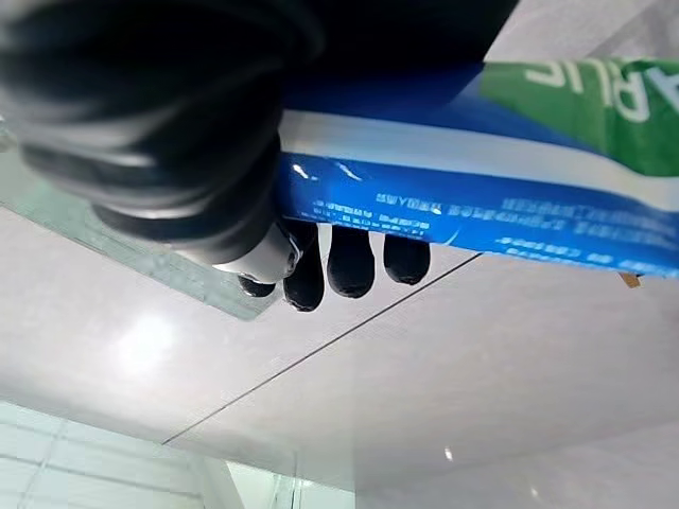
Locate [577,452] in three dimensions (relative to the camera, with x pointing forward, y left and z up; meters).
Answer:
(0.974, -0.740, -0.529)

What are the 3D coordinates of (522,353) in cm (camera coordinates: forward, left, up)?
(67.0, -39.6, -16.5)

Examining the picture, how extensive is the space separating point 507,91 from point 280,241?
6.7cm

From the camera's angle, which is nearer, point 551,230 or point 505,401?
point 551,230

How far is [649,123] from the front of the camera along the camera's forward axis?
2.52 inches

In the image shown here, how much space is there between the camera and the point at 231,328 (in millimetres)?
674

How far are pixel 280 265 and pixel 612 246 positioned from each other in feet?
0.284

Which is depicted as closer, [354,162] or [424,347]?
[354,162]

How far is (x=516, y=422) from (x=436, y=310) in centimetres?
51.7

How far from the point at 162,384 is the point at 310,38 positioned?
910 millimetres

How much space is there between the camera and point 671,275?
7.3 centimetres

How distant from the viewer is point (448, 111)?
0.239 feet

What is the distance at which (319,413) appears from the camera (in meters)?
0.878

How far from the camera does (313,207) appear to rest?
90mm

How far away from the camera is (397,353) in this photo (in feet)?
2.277

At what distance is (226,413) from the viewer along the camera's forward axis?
35.35 inches

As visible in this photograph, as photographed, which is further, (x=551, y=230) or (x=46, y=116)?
(x=551, y=230)
